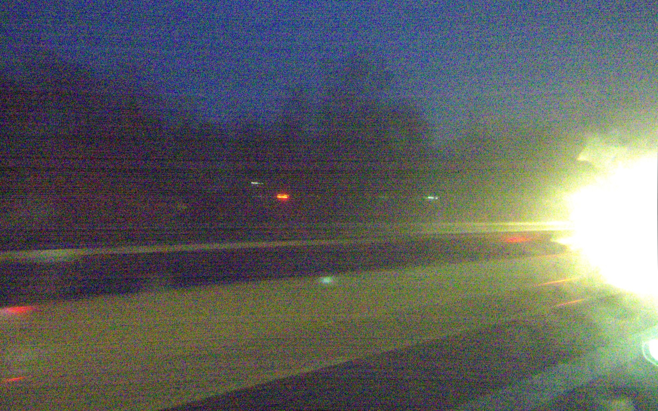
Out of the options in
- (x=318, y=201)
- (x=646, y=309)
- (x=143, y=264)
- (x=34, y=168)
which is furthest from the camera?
(x=318, y=201)

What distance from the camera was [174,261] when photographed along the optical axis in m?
4.30

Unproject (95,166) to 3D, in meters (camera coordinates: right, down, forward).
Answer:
(-19.08, -3.23, 27.23)

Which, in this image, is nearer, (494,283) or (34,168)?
(494,283)

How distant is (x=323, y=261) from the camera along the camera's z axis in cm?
539

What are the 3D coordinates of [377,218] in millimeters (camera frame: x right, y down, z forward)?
(4428, 958, 32425)

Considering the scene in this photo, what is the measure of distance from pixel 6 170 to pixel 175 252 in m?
26.3

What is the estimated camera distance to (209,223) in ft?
66.6

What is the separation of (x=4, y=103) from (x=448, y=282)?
33.8m

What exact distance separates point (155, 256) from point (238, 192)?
3044 centimetres

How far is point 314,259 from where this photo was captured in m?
5.33

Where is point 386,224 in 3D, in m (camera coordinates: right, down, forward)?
(5.21, 1.51, 32.12)

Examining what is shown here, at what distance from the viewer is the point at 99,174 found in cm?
2610

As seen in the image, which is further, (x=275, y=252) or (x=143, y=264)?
(x=275, y=252)

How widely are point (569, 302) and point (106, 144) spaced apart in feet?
107

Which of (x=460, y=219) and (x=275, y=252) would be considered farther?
(x=460, y=219)

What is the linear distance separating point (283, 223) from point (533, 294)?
18.8m

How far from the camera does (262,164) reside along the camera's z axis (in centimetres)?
4016

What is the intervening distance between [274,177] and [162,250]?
3605cm

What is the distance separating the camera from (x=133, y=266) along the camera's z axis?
406 centimetres

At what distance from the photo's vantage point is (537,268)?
5358mm

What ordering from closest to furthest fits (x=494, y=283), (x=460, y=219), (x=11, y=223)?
(x=494, y=283) → (x=11, y=223) → (x=460, y=219)

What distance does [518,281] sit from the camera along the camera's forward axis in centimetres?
500
